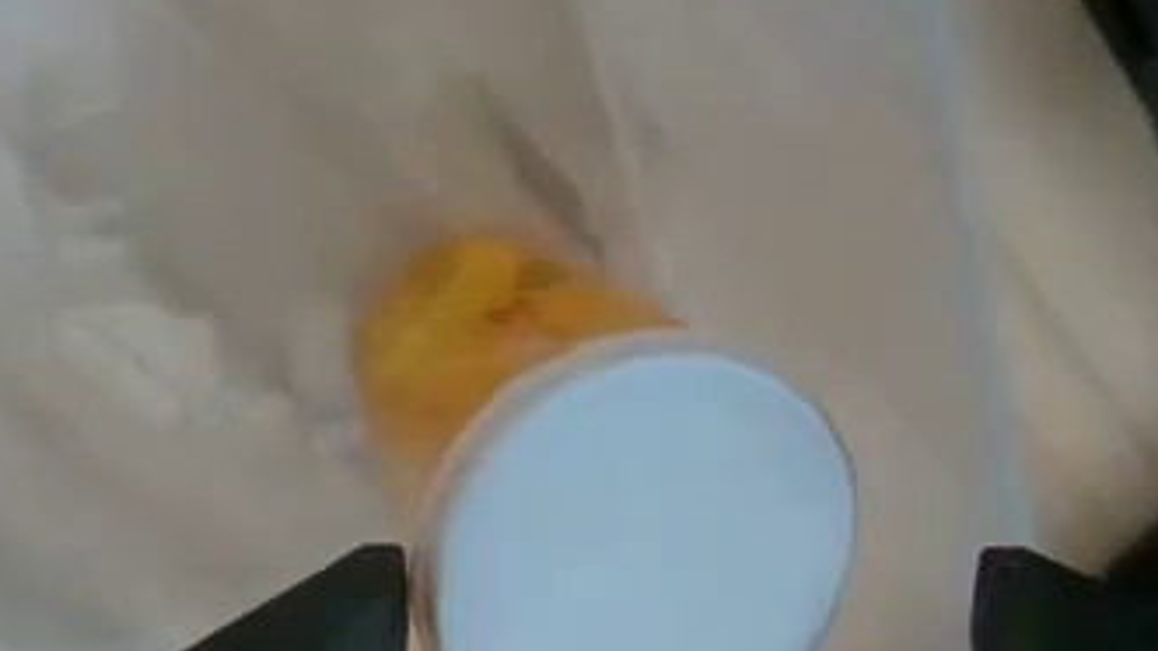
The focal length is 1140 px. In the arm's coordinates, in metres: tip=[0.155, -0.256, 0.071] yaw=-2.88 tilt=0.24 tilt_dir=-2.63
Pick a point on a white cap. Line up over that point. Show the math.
White cap: pixel (641, 547)
Going straight down, the gripper lands at: (691, 562)
Gap right in the picture ≈ -0.006 m
Gap up in the picture ≈ 0.003 m
Picture right, in the arm's axes = (cos(yaw), sin(yaw)) = (cos(-2.88), sin(-2.88)) = (-0.966, -0.259)
Picture up, in the arm's axes = (-sin(yaw), cos(yaw)) = (0.259, -0.966)
Move = gap right · picture right + gap up · picture up = -0.006 · (-0.966, -0.259) + 0.003 · (0.259, -0.966) = (0.007, -0.001) m
Target = tip + move = (0.155, -0.256) + (0.007, -0.001) = (0.162, -0.257) m
Length of the move = √(0.007² + (-0.001)²) = 0.007 m
Lined up before the move (within 0.02 m)? 0.007 < 0.02, so yes
